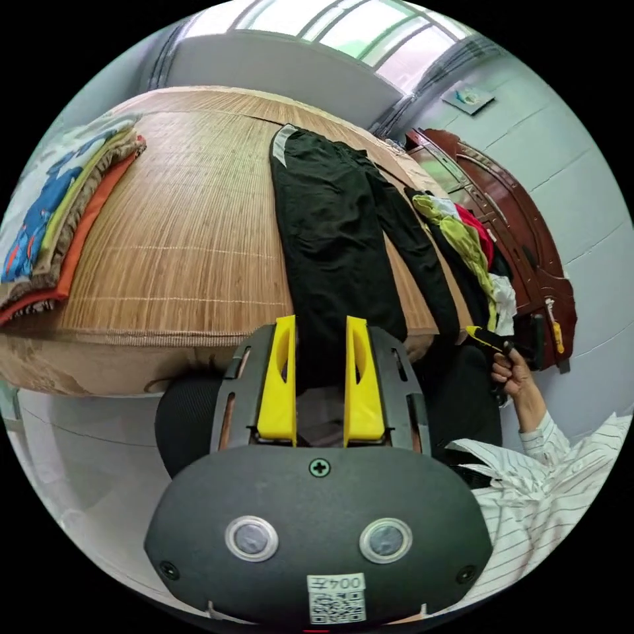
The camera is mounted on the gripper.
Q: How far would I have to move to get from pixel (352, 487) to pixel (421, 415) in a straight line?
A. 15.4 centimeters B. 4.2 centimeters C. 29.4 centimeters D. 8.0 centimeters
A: B. 4.2 centimeters
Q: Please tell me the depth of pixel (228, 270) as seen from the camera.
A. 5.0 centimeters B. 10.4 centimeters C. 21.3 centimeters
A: C. 21.3 centimeters
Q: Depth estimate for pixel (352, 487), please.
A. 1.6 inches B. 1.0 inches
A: A. 1.6 inches
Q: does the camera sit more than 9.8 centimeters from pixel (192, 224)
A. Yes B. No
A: A. Yes
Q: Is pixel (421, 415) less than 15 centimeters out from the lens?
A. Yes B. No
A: A. Yes
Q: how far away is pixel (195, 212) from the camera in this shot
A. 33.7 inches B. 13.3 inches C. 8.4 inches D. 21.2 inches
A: C. 8.4 inches
